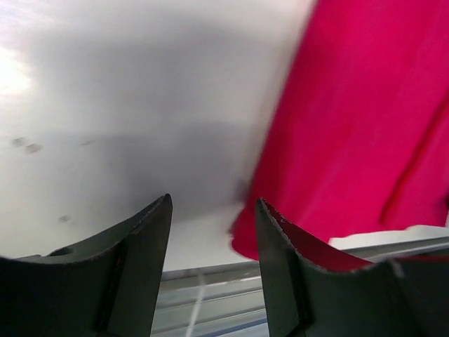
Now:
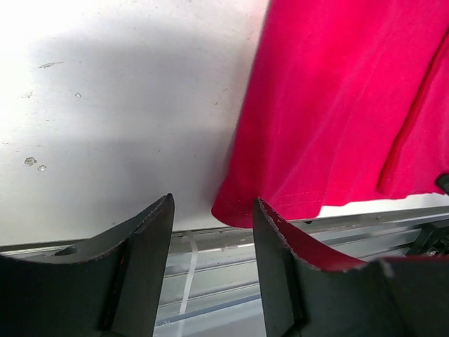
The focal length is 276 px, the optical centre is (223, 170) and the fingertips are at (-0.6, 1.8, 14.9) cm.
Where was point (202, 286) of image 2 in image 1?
[208, 313]
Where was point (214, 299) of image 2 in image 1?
[219, 324]
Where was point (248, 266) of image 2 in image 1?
[251, 296]
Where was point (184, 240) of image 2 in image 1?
[192, 274]
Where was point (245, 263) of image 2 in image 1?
[248, 294]
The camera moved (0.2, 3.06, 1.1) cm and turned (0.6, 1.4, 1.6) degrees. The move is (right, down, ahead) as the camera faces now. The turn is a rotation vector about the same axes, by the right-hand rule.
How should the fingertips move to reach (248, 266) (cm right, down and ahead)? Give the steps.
Match in image 1: (251, 296)
Lens distortion: small
With the camera's turn undone = (251, 296) rotated by (-0.6, -1.4, -1.6) degrees = (248, 298)
Disparity in y = 298 - 266 = 32 px
Pixels from centre = 298 - 170 = 128 px
Depth = (focal length · move down - pixels from centre · move ahead) / disparity = (276 · 3.06 - 128 · 1.1) / 32 = (844.56 - 140.8) / 32 = 703.76 / 32 = 22.0 cm
Right of the camera = (x - centre x) · depth / focal length = (248 - 223) · 22.0 / 276 = 2.0 cm
Down from the camera = (y - centre y) · depth / focal length = (266 - 170) · 22.0 / 276 = 7.7 cm
From the fingertips = (right, down, depth) - fingertips = (2.0, 7.7, 22.0) - (-0.6, 1.8, 14.9) = (2.6, 5.9, 7.1) cm
Between the fingers? no
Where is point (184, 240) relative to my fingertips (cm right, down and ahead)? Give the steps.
Match in image 1: (192, 274)
Lens distortion: small
With the camera's turn undone = (192, 274) rotated by (-0.6, -1.4, -1.6) degrees = (188, 279)
Disparity in y = 279 - 240 = 39 px
Pixels from centre = 279 - 170 = 109 px
Depth = (focal length · move down - pixels from centre · move ahead) / disparity = (276 · 3.06 - 109 · 1.1) / 39 = (844.56 - 119.9) / 39 = 724.66 / 39 = 18.6 cm
Right of the camera = (x - centre x) · depth / focal length = (184 - 223) · 18.6 / 276 = -2.6 cm
Down from the camera = (y - centre y) · depth / focal length = (240 - 170) · 18.6 / 276 = 4.7 cm
From the fingertips = (right, down, depth) - fingertips = (-2.6, 4.7, 18.6) - (-0.6, 1.8, 14.9) = (-2.0, 2.9, 3.7) cm
Between the fingers? no
